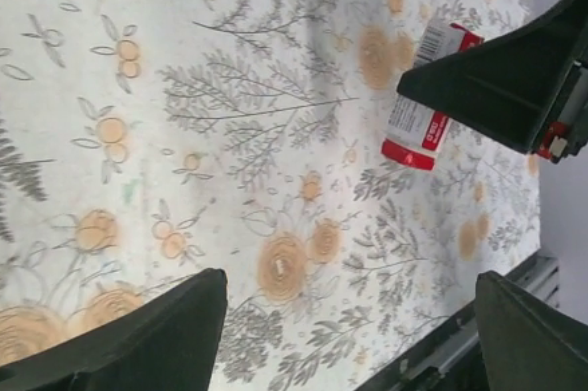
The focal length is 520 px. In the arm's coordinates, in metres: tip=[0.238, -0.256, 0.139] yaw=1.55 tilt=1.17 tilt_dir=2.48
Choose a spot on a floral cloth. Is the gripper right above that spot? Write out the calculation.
Floral cloth: at (165, 66)
Going straight down, the gripper lands at: (105, 248)
Error right in the image ≈ 0.030 m
Error up in the image ≈ 0.084 m
Image right, in the arm's axes = (cos(yaw), sin(yaw)) = (cos(1.55), sin(1.55)) = (0.021, 1.000)
Image up, in the arm's axes = (-sin(yaw), cos(yaw)) = (-1.000, 0.021)
Move = error right × image right + error up × image up = 0.030 × (0.021, 1.000) + 0.084 × (-1.000, 0.021) = (-0.083, 0.032) m
New position = tip + move = (0.238, -0.256) + (-0.083, 0.032) = (0.155, -0.224) m
Distance to move = √((-0.083)² + 0.032²) = 0.089 m
Lined up (within 0.02 m)? 0.089 ≥ 0.02, so no
